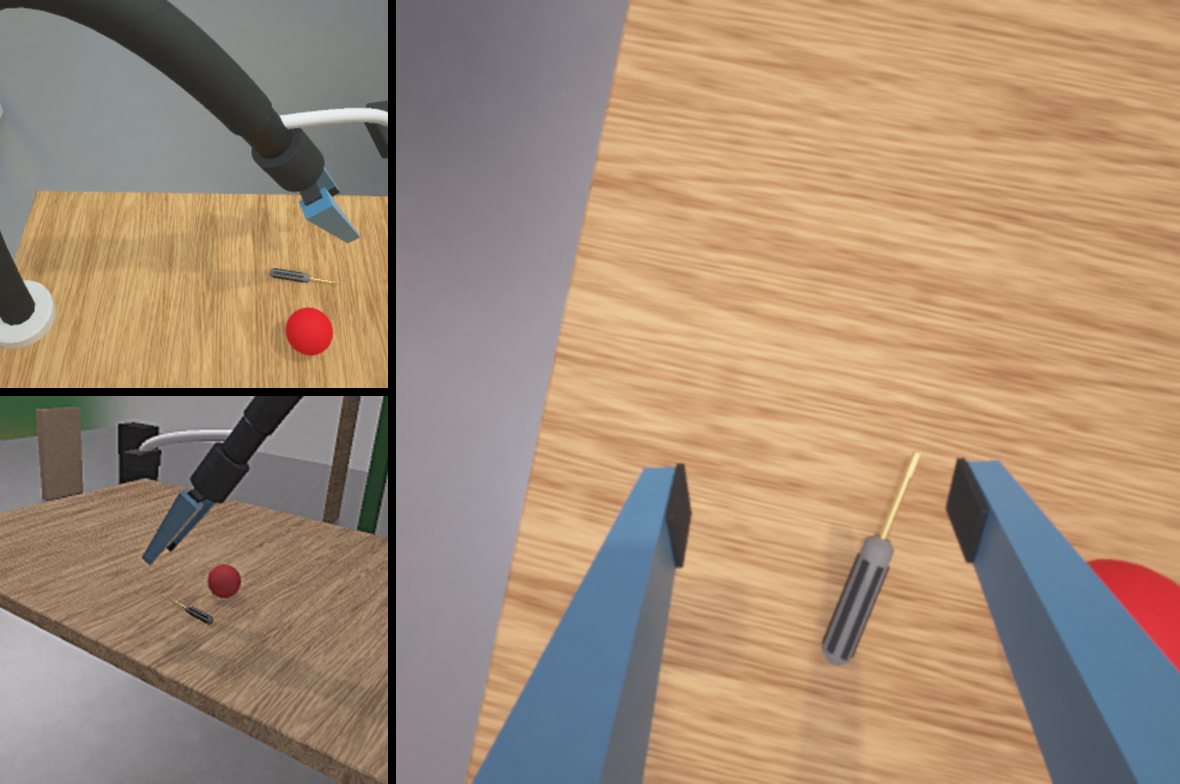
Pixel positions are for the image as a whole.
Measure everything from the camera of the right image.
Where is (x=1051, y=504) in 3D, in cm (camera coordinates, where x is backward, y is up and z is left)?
(-22.3, -4.7, -10.9)

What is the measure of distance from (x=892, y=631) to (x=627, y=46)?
10.79 inches

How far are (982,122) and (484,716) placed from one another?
1.096 feet

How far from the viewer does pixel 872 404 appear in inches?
8.78

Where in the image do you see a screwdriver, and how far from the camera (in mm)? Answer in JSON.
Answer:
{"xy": [864, 584], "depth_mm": 211}

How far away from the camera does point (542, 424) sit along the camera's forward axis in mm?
226

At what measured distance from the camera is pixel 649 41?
0.222 meters

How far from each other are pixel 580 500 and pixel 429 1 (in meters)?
1.116

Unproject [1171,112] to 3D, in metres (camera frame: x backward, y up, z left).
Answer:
(-0.220, 0.114, -0.156)

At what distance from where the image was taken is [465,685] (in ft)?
2.960

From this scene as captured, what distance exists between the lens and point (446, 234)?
89.2 cm

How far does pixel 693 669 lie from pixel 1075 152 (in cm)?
27.0

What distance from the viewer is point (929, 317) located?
222 mm

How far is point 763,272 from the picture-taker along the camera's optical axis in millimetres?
223

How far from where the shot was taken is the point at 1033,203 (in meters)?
0.221
